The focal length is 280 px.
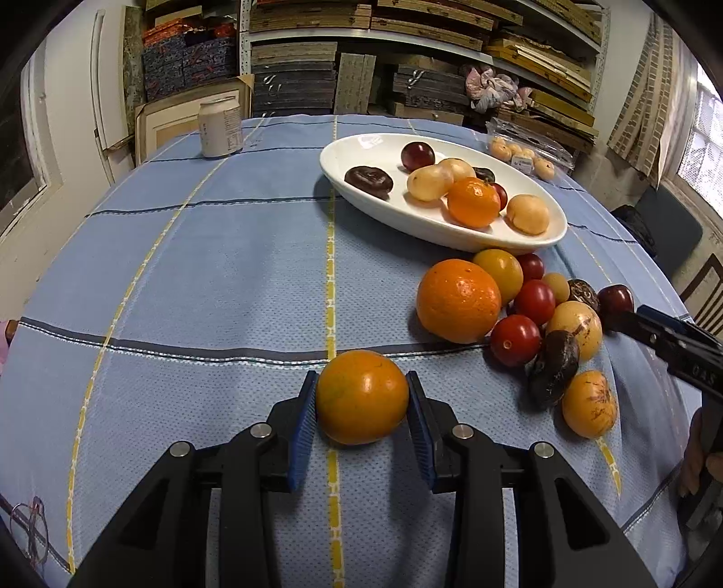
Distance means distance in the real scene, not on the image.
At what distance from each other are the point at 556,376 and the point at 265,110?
144.4 cm

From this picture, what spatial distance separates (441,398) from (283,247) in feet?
0.487

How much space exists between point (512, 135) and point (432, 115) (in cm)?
91.4

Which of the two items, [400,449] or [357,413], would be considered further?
[400,449]

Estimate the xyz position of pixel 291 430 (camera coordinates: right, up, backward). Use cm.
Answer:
(-2.2, -3.7, -7.6)

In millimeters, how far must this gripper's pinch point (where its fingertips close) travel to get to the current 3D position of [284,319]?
59

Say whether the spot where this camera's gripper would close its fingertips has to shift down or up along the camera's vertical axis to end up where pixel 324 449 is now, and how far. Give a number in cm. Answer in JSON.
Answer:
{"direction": "down", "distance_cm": 2.8}

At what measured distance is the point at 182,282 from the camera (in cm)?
16.6

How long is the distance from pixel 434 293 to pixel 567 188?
1.686 ft

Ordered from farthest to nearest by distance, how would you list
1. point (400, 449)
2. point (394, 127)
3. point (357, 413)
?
point (394, 127)
point (400, 449)
point (357, 413)

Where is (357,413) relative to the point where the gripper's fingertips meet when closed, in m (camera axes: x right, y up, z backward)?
(-0.002, -0.002, 0.038)

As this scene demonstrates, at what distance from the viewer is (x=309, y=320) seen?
0.513ft

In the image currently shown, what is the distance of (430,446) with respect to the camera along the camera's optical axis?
2.77 inches

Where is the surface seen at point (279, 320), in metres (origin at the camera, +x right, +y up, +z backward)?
(-0.048, -0.007, -0.155)

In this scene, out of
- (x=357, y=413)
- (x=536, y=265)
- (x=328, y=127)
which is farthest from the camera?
(x=328, y=127)

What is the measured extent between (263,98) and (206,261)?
4.210 ft

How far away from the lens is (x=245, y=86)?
0.850 meters

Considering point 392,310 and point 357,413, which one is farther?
point 392,310

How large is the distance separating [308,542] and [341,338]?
4.16 inches

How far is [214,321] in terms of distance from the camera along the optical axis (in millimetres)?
149

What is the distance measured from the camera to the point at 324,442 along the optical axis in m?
0.114

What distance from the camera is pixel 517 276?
15.6 cm

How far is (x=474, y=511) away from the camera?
45 mm

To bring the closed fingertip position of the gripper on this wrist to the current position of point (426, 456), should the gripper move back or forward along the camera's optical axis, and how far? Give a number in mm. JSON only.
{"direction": "back", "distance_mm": 60}

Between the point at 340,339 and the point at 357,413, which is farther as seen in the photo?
the point at 340,339

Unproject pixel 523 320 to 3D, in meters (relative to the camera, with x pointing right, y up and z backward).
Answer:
(0.090, -0.007, -0.137)

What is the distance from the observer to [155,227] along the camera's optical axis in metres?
0.206
